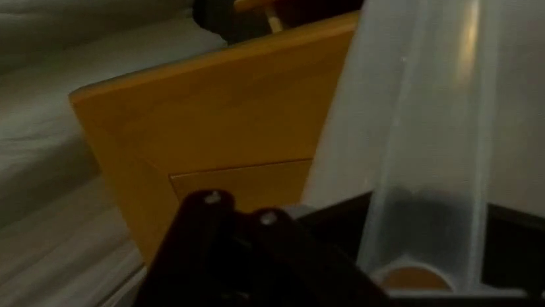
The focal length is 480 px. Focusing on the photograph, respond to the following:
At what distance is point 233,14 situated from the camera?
1.299 meters

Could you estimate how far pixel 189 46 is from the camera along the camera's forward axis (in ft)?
3.980

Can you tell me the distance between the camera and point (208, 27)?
135.3cm

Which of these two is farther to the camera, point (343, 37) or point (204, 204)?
point (343, 37)

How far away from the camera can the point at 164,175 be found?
0.422 m

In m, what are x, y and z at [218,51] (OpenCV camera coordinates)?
(-0.039, -0.074, 0.354)

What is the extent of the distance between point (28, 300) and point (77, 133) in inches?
11.41

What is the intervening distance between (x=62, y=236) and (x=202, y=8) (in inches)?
28.47

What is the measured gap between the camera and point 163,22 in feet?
4.073

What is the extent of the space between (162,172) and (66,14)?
69.5 cm

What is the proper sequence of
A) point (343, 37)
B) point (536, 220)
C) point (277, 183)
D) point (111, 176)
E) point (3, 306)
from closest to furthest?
point (536, 220), point (343, 37), point (277, 183), point (111, 176), point (3, 306)

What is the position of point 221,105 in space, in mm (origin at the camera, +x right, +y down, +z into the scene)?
(-38, -36, 361)

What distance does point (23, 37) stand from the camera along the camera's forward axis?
905 millimetres

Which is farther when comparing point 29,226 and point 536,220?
point 29,226

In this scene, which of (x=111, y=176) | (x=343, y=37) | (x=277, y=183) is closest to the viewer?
(x=343, y=37)

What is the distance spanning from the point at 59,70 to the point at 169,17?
1.251ft

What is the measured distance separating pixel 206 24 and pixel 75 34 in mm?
424

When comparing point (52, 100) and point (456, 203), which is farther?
point (52, 100)

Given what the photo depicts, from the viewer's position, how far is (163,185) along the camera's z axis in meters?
0.429

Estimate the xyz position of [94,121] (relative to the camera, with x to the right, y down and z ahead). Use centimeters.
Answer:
(-15.5, -2.9, 43.4)

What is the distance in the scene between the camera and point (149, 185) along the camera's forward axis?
43.7 cm

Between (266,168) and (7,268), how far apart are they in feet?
2.115

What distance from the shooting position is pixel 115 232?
3.256 ft
